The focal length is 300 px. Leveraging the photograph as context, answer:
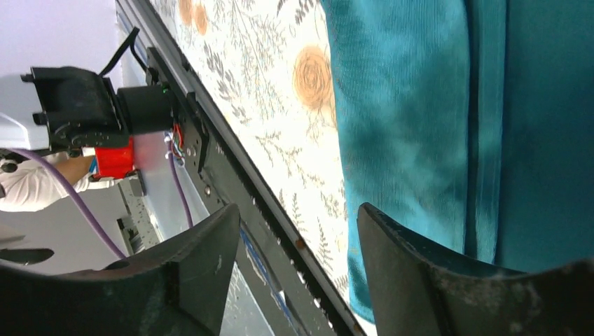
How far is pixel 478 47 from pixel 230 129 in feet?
0.81

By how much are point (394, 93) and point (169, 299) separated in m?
0.13

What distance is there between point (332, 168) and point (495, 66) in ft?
0.37

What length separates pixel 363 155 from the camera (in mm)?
174

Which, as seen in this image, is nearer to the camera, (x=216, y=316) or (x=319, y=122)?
(x=216, y=316)

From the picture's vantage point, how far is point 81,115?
31.7 centimetres

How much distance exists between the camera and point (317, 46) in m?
0.19

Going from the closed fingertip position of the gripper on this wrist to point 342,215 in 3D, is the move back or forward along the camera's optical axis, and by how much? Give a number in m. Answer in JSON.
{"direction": "forward", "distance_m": 0.060}

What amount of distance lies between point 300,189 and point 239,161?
4.18 inches

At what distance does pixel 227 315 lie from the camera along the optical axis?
0.47 metres

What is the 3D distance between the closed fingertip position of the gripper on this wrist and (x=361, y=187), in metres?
0.05

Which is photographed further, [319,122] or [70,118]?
[70,118]

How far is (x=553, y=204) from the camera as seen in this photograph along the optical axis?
111mm

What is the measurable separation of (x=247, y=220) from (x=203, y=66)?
6.82 inches

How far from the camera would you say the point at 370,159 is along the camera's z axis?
170 mm

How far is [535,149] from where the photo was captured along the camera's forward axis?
0.366 ft

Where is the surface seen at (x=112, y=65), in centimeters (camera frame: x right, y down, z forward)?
(-23.4, -13.2, 37.4)

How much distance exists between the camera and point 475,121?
0.12 metres

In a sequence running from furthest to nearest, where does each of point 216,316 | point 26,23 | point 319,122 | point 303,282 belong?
point 26,23
point 303,282
point 319,122
point 216,316

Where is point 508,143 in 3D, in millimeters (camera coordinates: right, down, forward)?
(82, -11, 118)

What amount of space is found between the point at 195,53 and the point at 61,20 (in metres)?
0.39

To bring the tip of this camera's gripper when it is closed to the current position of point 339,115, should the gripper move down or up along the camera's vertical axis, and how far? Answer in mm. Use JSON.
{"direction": "up", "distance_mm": 52}

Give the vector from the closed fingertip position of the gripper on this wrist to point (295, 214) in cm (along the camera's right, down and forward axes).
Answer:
(-0.3, 1.8, 10.7)

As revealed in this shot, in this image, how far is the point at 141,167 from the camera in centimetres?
76.4

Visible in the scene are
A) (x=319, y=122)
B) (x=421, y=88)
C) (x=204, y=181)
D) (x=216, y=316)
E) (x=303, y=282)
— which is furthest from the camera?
(x=204, y=181)

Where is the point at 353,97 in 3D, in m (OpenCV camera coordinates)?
(0.030, -0.041, 0.169)

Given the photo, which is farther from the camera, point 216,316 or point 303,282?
point 303,282
